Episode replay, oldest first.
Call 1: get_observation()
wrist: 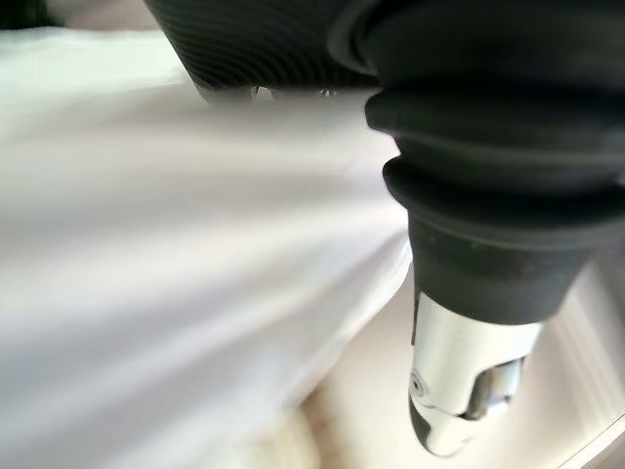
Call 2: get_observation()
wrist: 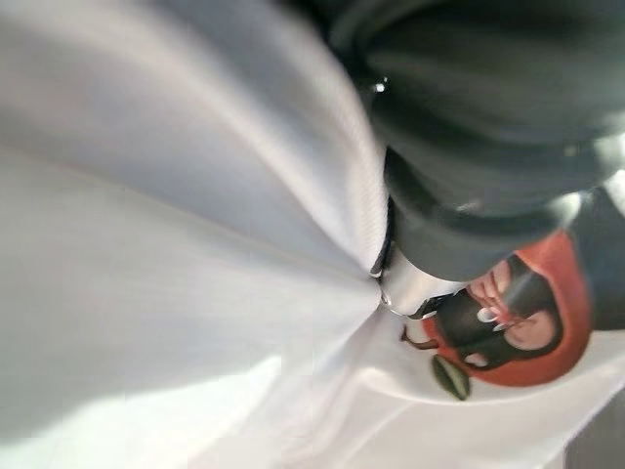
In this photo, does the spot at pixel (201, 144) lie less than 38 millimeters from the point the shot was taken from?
no
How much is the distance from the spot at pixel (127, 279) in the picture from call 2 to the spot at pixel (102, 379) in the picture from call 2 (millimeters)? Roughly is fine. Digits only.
29
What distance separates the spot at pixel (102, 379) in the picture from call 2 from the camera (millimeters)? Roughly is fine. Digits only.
85
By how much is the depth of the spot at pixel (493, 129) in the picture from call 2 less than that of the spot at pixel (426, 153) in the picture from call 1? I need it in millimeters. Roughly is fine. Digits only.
26
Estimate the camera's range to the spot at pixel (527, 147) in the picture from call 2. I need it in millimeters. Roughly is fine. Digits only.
56
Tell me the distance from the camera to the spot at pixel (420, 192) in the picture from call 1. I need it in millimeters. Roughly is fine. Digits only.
87
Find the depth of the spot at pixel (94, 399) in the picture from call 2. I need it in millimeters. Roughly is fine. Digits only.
84
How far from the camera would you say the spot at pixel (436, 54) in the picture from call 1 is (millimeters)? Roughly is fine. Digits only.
66
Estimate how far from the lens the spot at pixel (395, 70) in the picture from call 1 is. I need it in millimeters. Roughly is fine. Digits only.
74
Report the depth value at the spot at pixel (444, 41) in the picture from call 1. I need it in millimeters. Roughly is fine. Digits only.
65
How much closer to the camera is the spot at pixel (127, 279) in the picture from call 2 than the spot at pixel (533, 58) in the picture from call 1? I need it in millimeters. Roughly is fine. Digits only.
28
